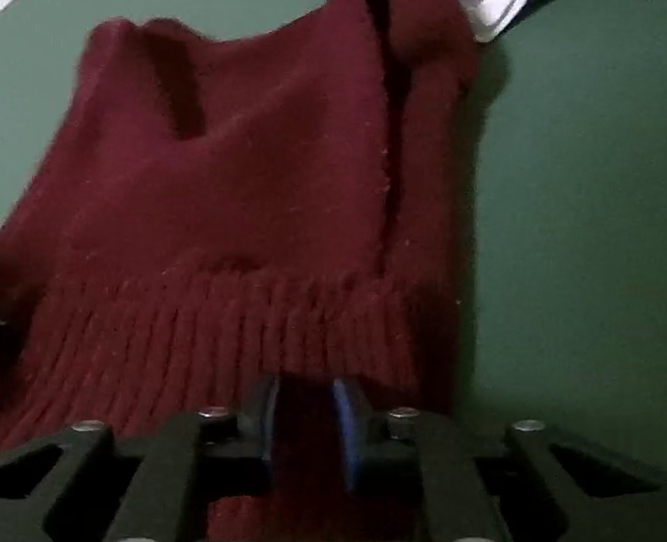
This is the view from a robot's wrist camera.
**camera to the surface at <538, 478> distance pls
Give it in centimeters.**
7.4

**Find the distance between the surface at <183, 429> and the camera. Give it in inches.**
3.5

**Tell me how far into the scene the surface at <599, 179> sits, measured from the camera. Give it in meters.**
0.218

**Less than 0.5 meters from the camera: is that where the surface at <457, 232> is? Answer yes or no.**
Yes

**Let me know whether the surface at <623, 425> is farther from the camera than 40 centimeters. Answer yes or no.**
No

